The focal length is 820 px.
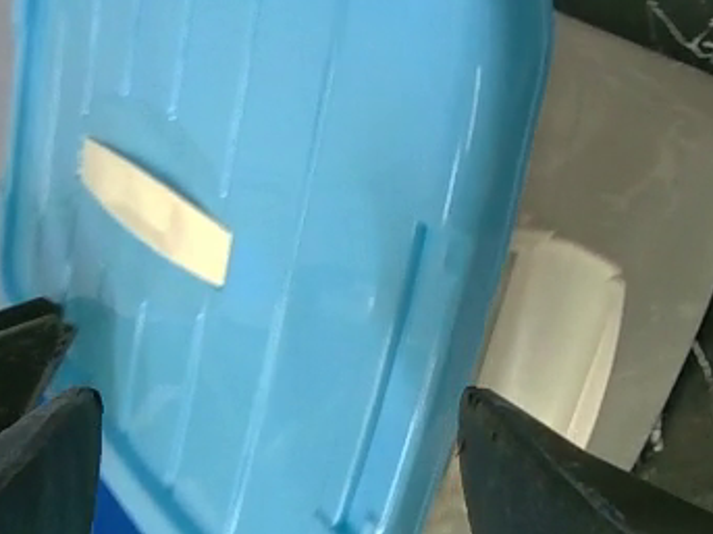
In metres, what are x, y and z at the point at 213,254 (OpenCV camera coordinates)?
(-0.049, -0.004, 0.274)

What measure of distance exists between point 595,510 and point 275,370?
0.544ft

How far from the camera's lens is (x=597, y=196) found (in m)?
0.25

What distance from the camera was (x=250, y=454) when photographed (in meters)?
0.26

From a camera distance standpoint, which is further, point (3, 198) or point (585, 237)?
point (3, 198)

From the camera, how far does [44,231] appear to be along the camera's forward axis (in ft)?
1.31

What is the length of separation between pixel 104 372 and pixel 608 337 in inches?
8.61

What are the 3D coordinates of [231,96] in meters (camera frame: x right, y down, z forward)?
(-0.041, -0.055, 0.265)

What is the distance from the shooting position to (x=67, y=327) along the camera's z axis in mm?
315

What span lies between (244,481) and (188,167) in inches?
4.38

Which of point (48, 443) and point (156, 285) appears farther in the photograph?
point (156, 285)

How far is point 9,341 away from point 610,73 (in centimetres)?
23.1

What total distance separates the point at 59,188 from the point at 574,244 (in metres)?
0.26

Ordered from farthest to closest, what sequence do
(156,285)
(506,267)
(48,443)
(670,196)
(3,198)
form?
(3,198), (156,285), (670,196), (506,267), (48,443)

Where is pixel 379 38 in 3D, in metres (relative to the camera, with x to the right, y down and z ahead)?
(0.005, -0.058, 0.211)

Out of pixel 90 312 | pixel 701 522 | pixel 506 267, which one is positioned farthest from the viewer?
pixel 90 312

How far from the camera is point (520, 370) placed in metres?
0.22

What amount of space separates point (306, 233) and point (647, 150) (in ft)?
0.37

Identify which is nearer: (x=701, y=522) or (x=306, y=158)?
(x=701, y=522)

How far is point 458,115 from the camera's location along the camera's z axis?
19.0 cm

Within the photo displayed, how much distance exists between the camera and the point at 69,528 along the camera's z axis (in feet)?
0.39

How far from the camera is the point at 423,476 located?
20.9 centimetres

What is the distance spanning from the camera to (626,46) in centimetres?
28.0
